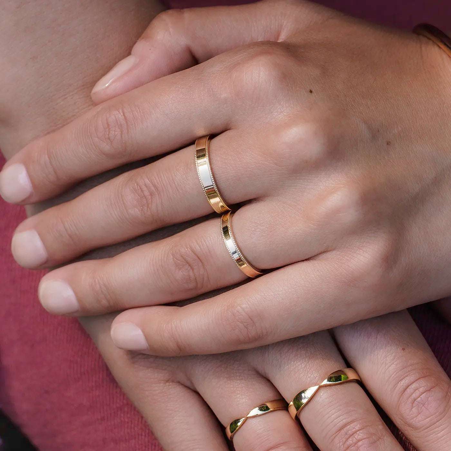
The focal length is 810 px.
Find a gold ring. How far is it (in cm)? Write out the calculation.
Location: (208, 175)
Endpoints: (198, 139), (218, 212)
Span in the image = sqrt((218 - 198)^2 + (212 - 139)^2) = 76 px
Actual span ≈ 2.0 cm
Depth = focal length * actual span / span in the image = 810 * 2.0 / 76 = 21.3 cm
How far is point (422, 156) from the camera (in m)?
0.21
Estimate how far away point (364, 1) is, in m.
0.29
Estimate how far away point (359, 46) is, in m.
0.22
